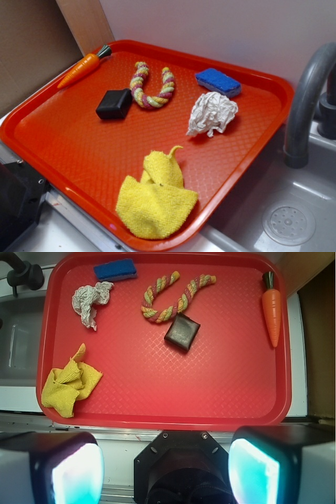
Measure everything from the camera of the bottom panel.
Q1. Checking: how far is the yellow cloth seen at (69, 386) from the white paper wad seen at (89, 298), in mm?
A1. About 143 millimeters

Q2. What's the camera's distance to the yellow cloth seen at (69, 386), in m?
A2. About 0.258 meters

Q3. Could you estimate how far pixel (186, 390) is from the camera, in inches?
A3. About 11.1 inches

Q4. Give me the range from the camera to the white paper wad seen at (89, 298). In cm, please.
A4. About 27.0 centimeters

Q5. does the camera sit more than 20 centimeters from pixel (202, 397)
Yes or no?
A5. Yes

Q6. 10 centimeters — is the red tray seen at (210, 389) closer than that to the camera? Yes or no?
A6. No

